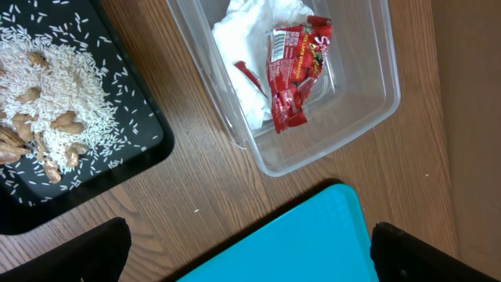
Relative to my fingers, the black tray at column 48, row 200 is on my left.
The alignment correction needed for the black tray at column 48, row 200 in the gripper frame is 222 millimetres left and 106 millimetres down.
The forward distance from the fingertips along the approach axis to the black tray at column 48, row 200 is 146 millimetres.
